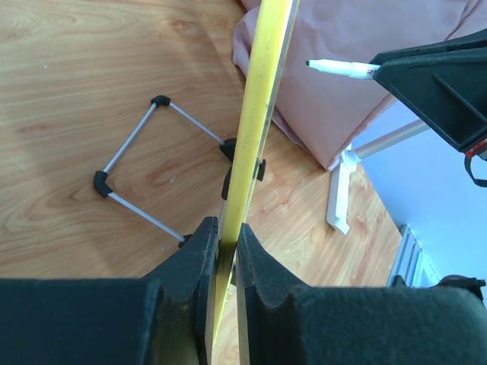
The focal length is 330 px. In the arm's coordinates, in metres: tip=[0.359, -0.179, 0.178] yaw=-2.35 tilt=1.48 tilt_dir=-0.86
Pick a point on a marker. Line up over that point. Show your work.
Marker: at (355, 70)
Where the gripper would land: (93, 295)
Offset right in the image ≈ 0.068 m
Offset up in the image ≈ 0.118 m
Image right, in the arm's axes = (cos(yaw), sin(yaw)) = (cos(-2.35), sin(-2.35)) = (-0.703, -0.711)
Image up, in the arm's axes = (-sin(yaw), cos(yaw)) = (0.711, -0.703)
Move = offset right × image right + offset up × image up = 0.068 × (-0.703, -0.711) + 0.118 × (0.711, -0.703) = (0.036, -0.131) m
New position = tip + move = (0.359, -0.179) + (0.036, -0.131) = (0.395, -0.310) m
Length of the move = √(0.036² + (-0.131)²) = 0.136 m
Already lined up (within 0.02 m)? 0.136 ≥ 0.02, so no
